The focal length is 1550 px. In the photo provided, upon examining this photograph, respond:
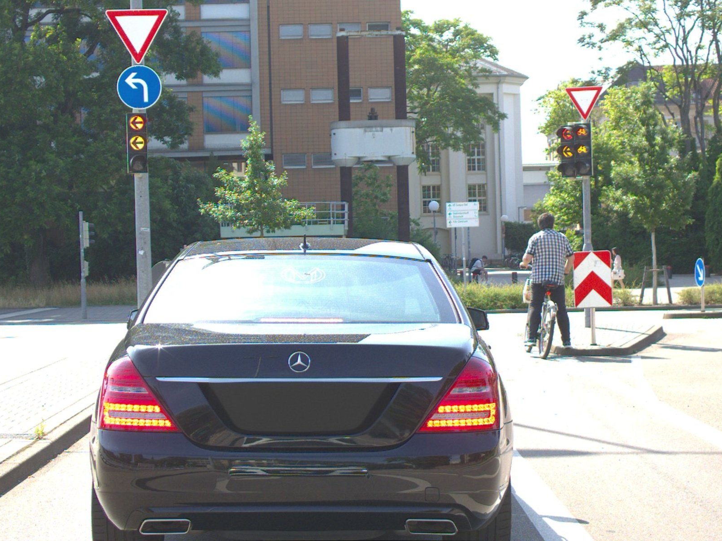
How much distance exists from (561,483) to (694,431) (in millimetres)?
3118

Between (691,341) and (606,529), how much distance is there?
15.0 meters

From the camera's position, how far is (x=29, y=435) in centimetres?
1121

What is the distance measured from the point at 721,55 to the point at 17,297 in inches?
1451

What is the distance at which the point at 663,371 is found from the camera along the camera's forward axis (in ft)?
59.5

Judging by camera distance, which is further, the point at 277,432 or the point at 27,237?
the point at 27,237

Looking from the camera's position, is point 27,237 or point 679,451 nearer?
point 679,451

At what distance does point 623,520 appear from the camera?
850 cm

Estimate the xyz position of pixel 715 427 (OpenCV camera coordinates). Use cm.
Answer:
(292, 128, 1273)

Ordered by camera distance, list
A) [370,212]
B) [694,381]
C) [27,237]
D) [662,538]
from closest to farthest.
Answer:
[662,538] → [694,381] → [27,237] → [370,212]

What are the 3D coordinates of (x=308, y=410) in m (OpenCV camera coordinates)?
(-0.20, 0.53, 5.90)

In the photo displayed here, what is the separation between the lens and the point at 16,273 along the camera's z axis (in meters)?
70.1

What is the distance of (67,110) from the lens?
6094cm

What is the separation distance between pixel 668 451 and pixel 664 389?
15.0ft

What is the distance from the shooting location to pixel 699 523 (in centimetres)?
843

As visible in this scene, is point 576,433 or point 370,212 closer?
point 576,433

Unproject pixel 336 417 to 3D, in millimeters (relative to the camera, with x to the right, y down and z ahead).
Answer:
(-97, 577, 6112)

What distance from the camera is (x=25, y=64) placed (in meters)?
57.1

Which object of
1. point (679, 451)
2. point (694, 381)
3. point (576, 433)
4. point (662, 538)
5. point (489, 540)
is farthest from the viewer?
point (694, 381)

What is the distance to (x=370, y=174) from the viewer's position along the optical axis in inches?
2925

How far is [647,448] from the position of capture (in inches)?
458

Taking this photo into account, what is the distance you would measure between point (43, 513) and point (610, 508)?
3.19 meters

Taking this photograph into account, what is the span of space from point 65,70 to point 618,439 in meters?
48.7
